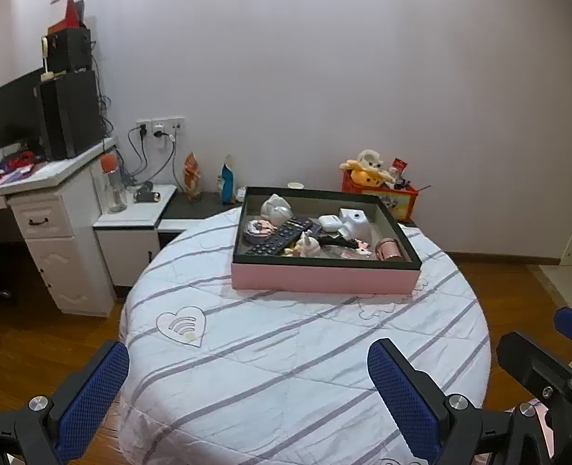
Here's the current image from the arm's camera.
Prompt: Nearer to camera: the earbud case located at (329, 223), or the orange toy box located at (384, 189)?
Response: the earbud case

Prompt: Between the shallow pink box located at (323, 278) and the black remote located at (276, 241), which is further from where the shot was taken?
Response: the black remote

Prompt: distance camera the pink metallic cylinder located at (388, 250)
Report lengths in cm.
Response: 44.0 cm

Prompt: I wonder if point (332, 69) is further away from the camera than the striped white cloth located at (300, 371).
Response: yes

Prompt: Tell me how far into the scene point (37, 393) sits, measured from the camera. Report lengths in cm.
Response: 70.0 cm

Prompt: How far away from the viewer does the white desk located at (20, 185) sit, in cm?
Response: 71.0 cm

